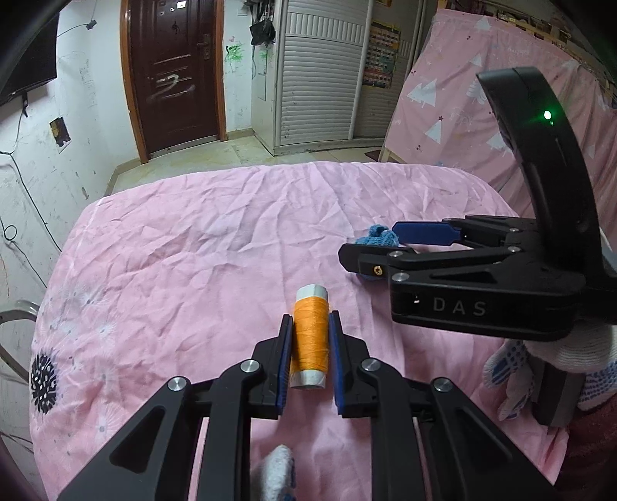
How far does the surface at (345, 193) lie from the point of view of this shot?
Answer:
0.228 m or so.
Give the pixel coordinates of a pink creased sheet.
Answer:
(185, 247)
Point to a spool.
Answer:
(311, 337)
Estimate how far from the lens the surface at (346, 358) is.
Answer:
Estimated at 0.083 m.
